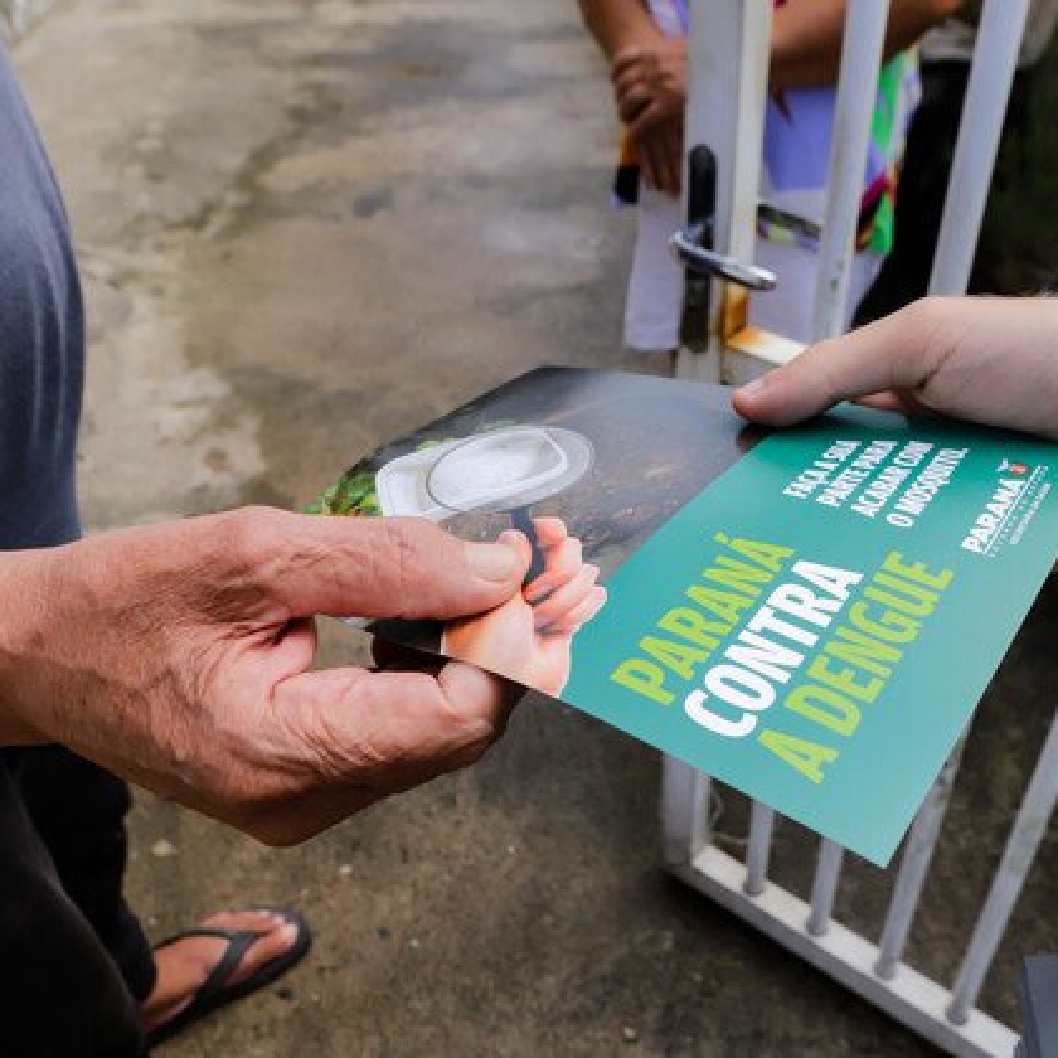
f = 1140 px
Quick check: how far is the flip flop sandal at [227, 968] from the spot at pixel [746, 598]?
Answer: 30.9 in
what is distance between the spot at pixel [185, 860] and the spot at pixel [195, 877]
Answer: 1.1 in
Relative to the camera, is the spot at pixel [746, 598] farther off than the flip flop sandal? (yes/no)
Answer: No
